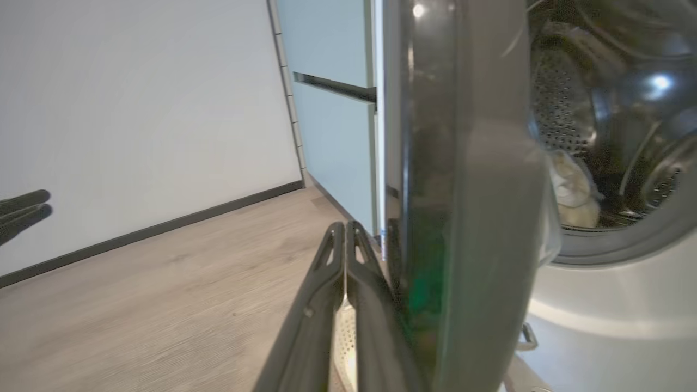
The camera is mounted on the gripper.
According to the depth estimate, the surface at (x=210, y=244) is 946 mm from the camera.
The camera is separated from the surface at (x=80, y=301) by 742 mm.
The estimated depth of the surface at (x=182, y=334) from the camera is 652 mm.
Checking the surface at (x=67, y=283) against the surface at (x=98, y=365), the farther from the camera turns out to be the surface at (x=67, y=283).
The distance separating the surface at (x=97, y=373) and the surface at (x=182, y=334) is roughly 186 mm.
